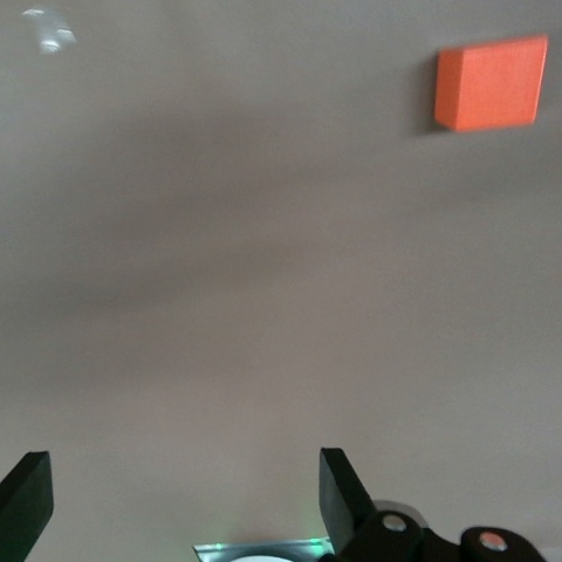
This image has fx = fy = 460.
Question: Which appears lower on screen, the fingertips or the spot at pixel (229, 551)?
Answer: the spot at pixel (229, 551)

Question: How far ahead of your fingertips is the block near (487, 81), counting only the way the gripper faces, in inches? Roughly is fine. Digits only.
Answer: 5

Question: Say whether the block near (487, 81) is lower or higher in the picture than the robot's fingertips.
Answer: higher

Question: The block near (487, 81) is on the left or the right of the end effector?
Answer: right

